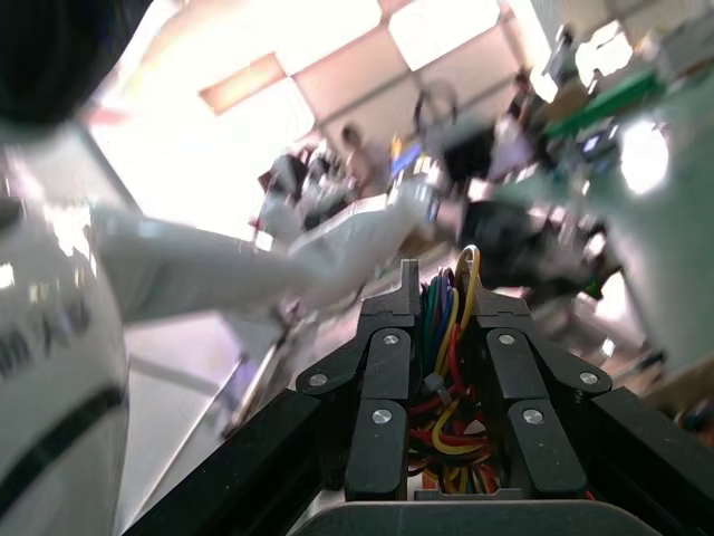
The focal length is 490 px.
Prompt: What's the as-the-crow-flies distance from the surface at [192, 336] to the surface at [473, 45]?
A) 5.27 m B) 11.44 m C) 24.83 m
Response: A

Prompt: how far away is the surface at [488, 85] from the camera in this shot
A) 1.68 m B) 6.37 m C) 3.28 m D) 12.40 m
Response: B

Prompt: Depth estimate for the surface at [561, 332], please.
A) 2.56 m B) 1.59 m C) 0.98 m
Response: B

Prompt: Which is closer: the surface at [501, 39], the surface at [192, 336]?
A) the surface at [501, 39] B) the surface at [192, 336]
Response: B

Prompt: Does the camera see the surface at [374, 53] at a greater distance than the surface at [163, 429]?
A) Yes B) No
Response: A

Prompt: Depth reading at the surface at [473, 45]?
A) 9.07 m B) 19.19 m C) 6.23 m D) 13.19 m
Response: C

